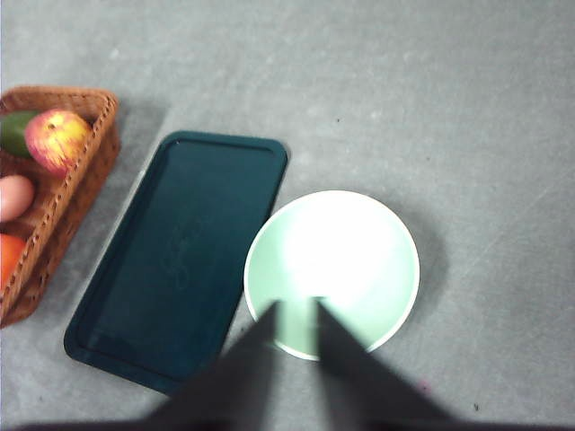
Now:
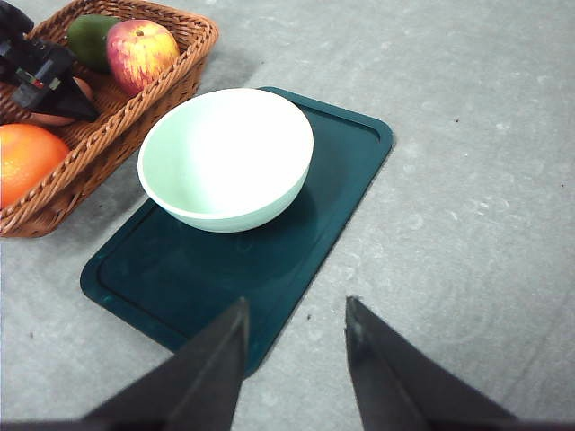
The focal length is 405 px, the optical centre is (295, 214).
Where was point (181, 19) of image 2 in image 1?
[83, 95]
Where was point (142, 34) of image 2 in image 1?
[52, 126]
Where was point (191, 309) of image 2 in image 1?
[152, 347]
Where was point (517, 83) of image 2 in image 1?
[386, 66]
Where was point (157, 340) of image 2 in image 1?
[132, 380]
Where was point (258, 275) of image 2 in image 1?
[197, 305]
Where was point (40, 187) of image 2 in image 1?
[7, 288]
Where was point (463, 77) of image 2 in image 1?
[339, 74]
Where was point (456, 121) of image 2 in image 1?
[338, 120]
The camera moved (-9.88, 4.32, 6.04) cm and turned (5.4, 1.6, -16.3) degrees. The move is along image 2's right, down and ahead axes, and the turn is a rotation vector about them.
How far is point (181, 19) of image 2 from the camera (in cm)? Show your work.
In image 1: (83, 95)
Lens distortion: small
Without the rotation = (83, 95) rotated by (-5.4, -1.6, 16.3) degrees = (111, 79)
Disparity in x = 111 - 181 = -70 px
Pixels from centre = 111 - 295 = -184 px
Depth = (focal length · move right - pixels from centre · move ahead) / disparity = (405 · (-9.88) - (-184) · 6.04) / (-70) = (-4001.4 - (-1111.36)) / (-70) = -2890.04 / (-70) = 41.3 cm
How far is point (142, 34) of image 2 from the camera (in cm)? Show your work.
In image 1: (52, 126)
Lens distortion: small
Without the rotation = (52, 126) rotated by (-5.4, -1.6, 16.3) degrees = (72, 98)
Disparity in x = 72 - 142 = -70 px
Pixels from centre = 72 - 295 = -223 px
Depth = (focal length · move right - pixels from centre · move ahead) / disparity = (405 · (-9.88) - (-223) · 6.04) / (-70) = (-4001.4 - (-1346.92)) / (-70) = -2654.48 / (-70) = 37.9 cm
